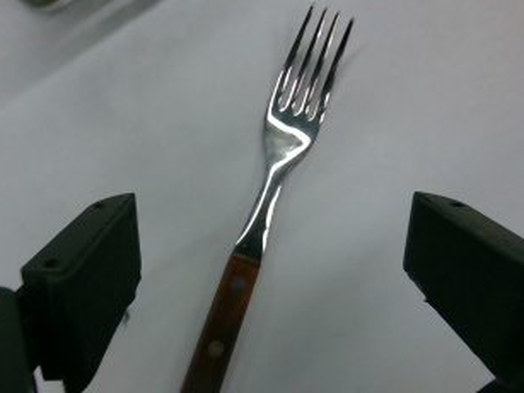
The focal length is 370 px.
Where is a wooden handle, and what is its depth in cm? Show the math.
Position in the image: (217, 339)
Edge pixels: (207, 322), (238, 332)
Apparent size = √((238 - 207)² + (332 - 322)²) = 33 px
True size ≈ 1.3 cm
Distance from the camera = focal length × true size / apparent size = 370 × 1.3 / 33 = 14.6 cm
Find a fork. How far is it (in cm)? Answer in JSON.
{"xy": [301, 94], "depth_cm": 16.3}
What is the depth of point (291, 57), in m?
0.163
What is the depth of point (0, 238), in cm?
15.7
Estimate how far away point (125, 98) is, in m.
0.162
